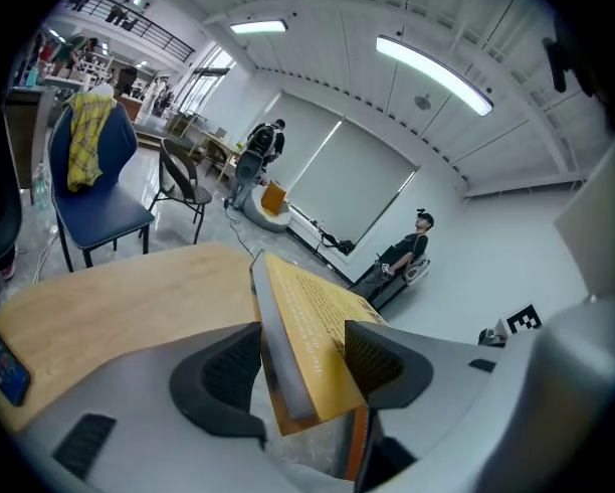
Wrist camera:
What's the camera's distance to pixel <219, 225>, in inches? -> 64.5 inches
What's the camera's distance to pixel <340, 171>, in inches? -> 101.3 inches
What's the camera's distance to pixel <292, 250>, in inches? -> 91.4 inches
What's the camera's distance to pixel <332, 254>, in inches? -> 104.2 inches
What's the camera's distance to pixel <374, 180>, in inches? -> 95.6 inches
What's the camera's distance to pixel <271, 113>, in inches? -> 107.4 inches
